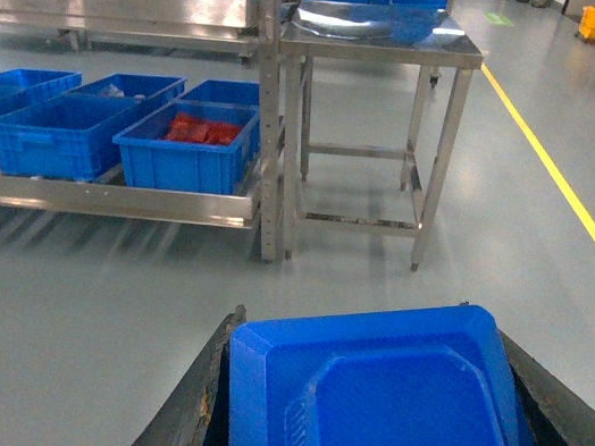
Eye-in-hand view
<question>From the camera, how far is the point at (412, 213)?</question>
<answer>The depth is 2.00 metres.</answer>
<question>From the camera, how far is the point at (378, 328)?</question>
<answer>The depth is 0.07 metres.</answer>
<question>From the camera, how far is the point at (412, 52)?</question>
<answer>The depth is 1.23 metres.</answer>
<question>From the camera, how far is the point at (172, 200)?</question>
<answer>The depth is 1.39 metres.</answer>
